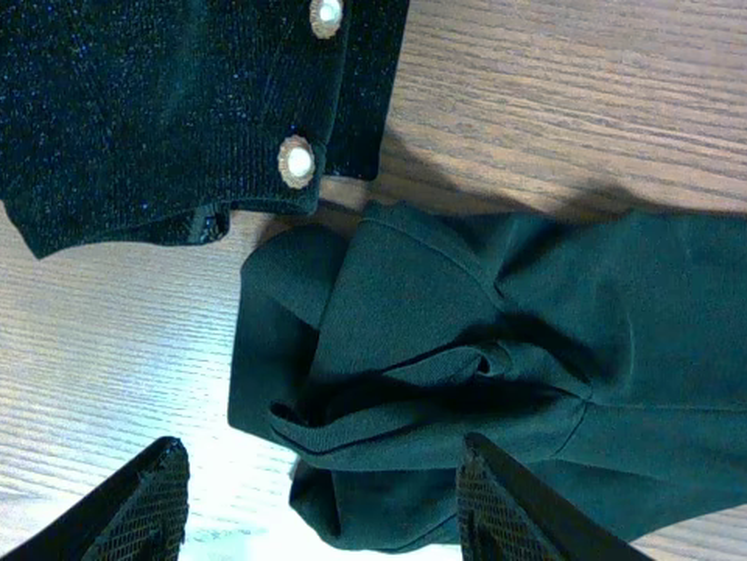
Is the black cloth seen at (105,111) leftward or rightward of the gripper?
left
How far do you have to raise or lower the gripper, in its own frame, to point straight at the black cloth seen at (105,111)? (in cm)
3.8 up
How far forward, along the gripper's axis, is the black cloth seen at (105,111) from the tips of the jaws? (in cm)
19.0
